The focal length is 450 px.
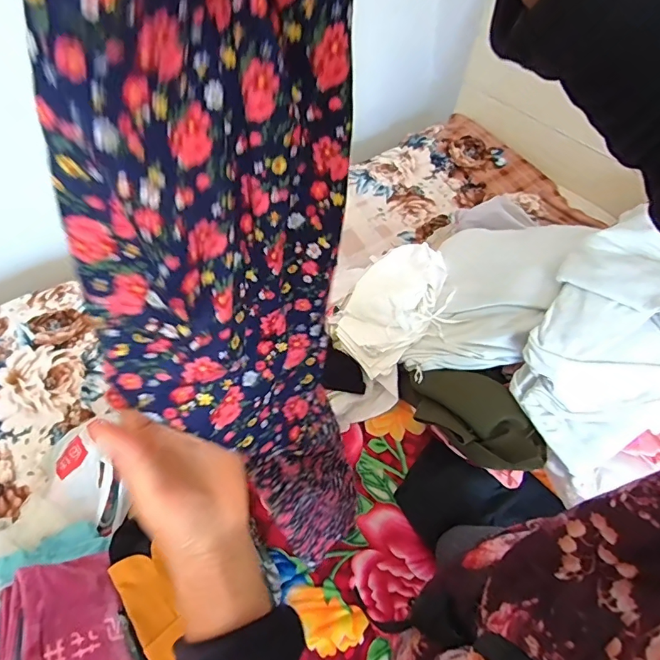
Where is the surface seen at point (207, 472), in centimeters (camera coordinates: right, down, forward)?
(-8.2, 9.5, 30.0)

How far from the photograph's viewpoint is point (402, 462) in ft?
3.273

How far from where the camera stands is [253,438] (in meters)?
0.316

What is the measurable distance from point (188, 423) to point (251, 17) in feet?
0.721

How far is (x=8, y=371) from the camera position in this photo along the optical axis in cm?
123.4

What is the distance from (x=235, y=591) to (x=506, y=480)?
2.591ft

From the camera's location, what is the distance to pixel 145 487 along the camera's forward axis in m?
0.252

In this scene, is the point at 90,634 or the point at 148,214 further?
the point at 90,634

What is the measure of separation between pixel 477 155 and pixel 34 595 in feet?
5.816

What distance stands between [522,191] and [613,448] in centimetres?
96.8

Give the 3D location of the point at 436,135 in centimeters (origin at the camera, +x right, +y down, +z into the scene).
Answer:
(44.2, -80.2, 185.6)

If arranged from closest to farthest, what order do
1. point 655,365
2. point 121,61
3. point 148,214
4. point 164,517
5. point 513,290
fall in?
point 121,61 → point 148,214 → point 164,517 → point 655,365 → point 513,290

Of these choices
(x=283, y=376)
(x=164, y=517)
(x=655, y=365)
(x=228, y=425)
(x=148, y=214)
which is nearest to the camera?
(x=148, y=214)

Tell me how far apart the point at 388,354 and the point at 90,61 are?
3.048 feet

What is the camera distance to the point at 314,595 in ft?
2.768

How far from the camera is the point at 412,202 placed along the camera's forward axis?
161.3 cm

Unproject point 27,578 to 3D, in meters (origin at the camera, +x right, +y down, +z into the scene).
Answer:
(-0.496, 0.406, 0.736)

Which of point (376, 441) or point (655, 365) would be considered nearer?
point (655, 365)

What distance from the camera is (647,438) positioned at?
2.865 feet

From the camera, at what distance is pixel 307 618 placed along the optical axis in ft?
2.702

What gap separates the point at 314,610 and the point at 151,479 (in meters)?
0.725

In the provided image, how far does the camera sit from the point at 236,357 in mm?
273

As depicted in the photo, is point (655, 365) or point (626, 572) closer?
point (626, 572)
